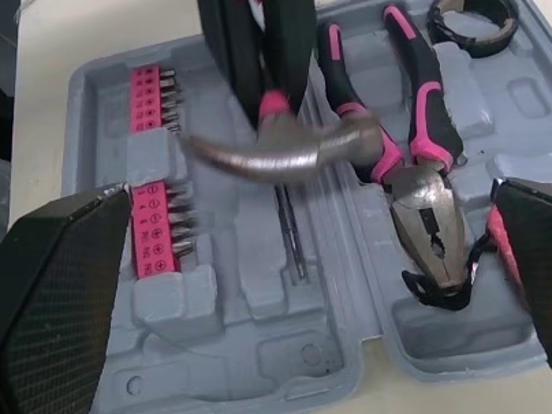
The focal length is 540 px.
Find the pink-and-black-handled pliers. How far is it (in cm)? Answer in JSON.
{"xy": [424, 204], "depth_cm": 22.2}
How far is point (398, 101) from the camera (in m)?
0.259
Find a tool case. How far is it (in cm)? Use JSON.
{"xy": [228, 340], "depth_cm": 20.9}
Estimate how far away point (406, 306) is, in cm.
20.5
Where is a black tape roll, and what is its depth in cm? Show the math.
Position in the image: (493, 6)
Edge pixels: (428, 24), (518, 24)
Size in the image = 518 - 428 = 90 px
Real size ≈ 4.4 cm
Depth = focal length * real size / size in the image = 540 * 4.4 / 90 = 26.4 cm
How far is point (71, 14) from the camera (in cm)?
36.4
